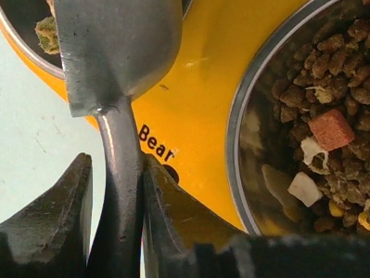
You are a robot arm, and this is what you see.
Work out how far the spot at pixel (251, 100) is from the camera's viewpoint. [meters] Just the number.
0.155
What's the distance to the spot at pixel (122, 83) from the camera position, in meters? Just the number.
0.118
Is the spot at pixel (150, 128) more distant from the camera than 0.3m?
No.
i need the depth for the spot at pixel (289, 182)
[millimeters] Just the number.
180
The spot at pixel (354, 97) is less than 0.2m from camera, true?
Yes.
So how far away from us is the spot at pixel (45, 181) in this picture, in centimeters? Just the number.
31.4
